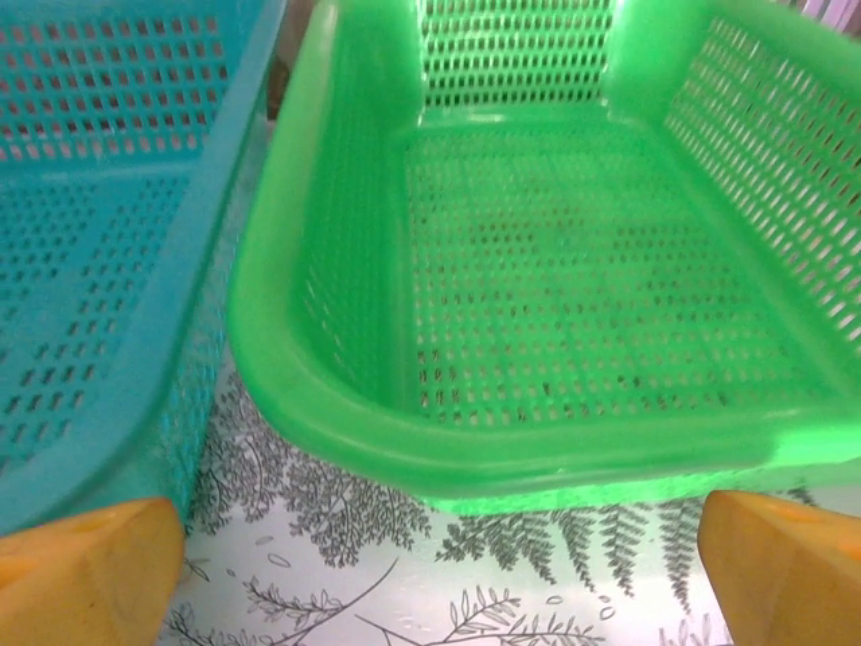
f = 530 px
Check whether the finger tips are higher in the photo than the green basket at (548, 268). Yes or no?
No.

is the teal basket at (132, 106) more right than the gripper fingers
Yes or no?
no

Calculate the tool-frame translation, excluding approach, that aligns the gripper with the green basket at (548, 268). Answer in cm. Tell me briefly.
Go 6.1 centimeters right and 2.1 centimeters down.

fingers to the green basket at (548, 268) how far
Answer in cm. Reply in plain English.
Distance from the fingertips to the green basket at (548, 268): 20.9 centimeters.

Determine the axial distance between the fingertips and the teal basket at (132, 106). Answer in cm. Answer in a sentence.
Projected onto the approach axis, the distance from the fingertips to the teal basket at (132, 106) comes to 30.8 centimeters.

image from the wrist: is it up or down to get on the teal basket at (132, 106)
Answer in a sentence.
As shown by the wrist cam, the gripper reaches the teal basket at (132, 106) in aim by moving up.

